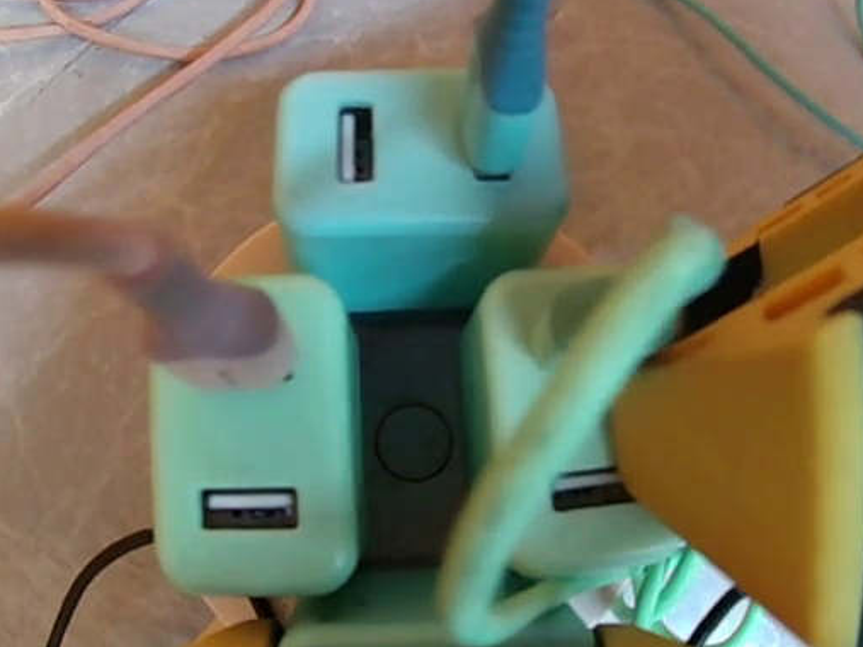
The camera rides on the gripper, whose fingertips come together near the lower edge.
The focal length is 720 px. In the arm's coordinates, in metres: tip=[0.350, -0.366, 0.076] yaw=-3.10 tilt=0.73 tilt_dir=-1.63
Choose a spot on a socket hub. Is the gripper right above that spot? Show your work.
Socket hub: at (416, 445)
Where the gripper would land: (443, 645)
Error right in the image ≈ -0.003 m
Error up in the image ≈ 0.029 m
Image right, in the arm's axes = (cos(yaw), sin(yaw)) = (cos(-3.10), sin(-3.10)) = (-0.999, -0.042)
Image up, in the arm's axes = (-sin(yaw), cos(yaw)) = (0.042, -0.999)
Move = error right * image right + error up * image up = -0.003 * (-0.999, -0.042) + 0.029 * (0.042, -0.999) = (0.004, -0.029) m
Target = tip + move = (0.350, -0.366) + (0.004, -0.029) = (0.354, -0.395) m
Length of the move = sqrt(0.004^2 + (-0.029)^2) = 0.029 m
Lined up (within 0.02 m)? 0.029 >= 0.02, so no
